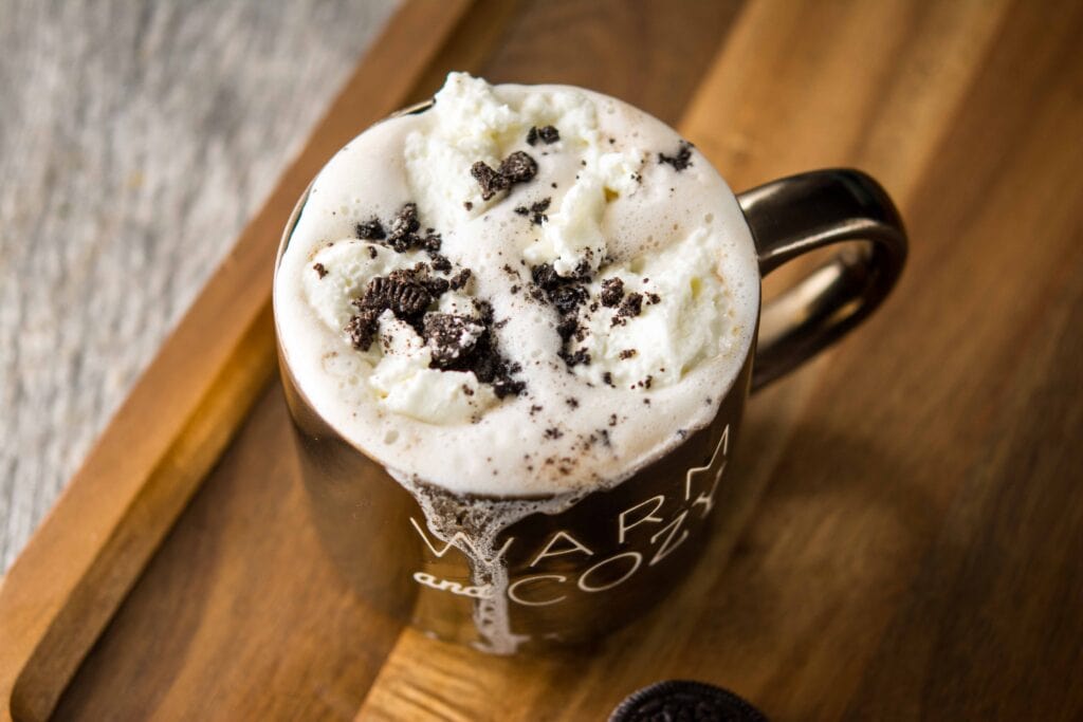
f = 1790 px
Q1. From the camera's viewpoint, is the chocolate cookie piece @ 396,296 closer in than the mug handle @ 830,282? Reply YES or NO.
A1. YES

Q2. The foam @ 498,262 — depth? Answer in inches. Digits only.
A2. 12.3

Q3. please estimate depth for the mug @ 615,523
Answer in inches. Digits only.
A3. 12.1

Q4. Is point 423,127 more remote from the camera than point 854,470? Reply YES or NO.
A4. NO

Q5. What's the distance from my viewpoint to point 793,36? Answer in inches. Digits only.
A5. 16.9

Q6. Need depth of point 221,401 from the camera. Answer in inches. Digits only.
A6. 14.9

Q7. Checking: how far is the chocolate cookie piece @ 396,296 from the mug handle @ 830,282? Answer in inches. Digits only.
A7. 4.1

Q8. Length of the straight line joining the foam @ 498,262 and the mug @ 615,523? Answer in inches. Digits only.
A8. 2.0

